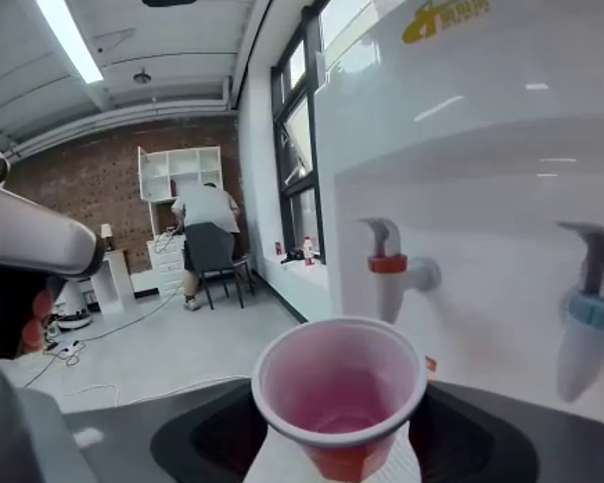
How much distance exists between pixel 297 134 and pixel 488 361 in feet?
7.540

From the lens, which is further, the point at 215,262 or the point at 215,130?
the point at 215,130

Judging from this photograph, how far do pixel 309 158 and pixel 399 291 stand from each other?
77.04 inches

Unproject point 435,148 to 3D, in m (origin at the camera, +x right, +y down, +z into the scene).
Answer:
(0.066, -0.050, 0.091)

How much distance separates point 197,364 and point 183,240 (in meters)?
1.744

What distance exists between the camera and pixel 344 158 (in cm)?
15.5

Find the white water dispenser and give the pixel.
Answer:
(558, 132)

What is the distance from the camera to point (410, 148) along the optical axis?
10.3 centimetres

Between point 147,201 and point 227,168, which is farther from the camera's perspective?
point 227,168

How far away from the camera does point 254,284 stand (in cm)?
263.4

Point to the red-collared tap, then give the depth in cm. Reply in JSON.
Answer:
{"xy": [391, 270], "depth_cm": 11.0}

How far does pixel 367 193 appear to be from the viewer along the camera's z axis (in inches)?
5.72

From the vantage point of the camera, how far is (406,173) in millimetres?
113

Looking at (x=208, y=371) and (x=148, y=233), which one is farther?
(x=148, y=233)

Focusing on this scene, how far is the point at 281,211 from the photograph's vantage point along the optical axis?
240.8 centimetres

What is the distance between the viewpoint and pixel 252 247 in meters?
2.921

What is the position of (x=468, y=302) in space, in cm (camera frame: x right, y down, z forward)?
(10.1, 3.4, 9.8)

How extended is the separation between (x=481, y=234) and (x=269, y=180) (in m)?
2.409

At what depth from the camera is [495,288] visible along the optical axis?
0.269 feet

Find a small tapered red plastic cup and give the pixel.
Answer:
(340, 400)
